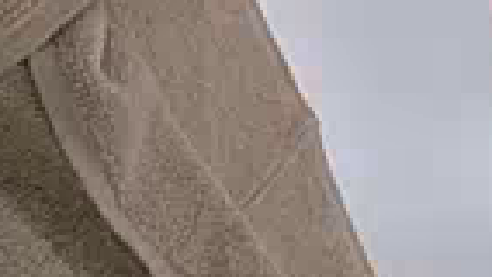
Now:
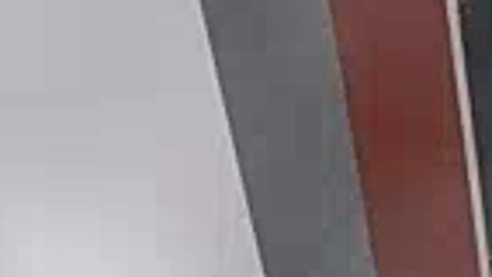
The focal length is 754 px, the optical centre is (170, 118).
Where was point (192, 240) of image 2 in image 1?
out of view
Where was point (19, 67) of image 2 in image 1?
out of view
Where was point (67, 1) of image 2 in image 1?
out of view
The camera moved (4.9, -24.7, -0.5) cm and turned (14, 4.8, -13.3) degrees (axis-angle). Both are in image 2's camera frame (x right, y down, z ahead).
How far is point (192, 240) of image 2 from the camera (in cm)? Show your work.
In image 1: out of view, so can't triangulate
Depth by eye ~ 38.7 cm
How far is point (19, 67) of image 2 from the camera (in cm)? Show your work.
In image 1: out of view, so can't triangulate
Depth by eye ~ 30.5 cm
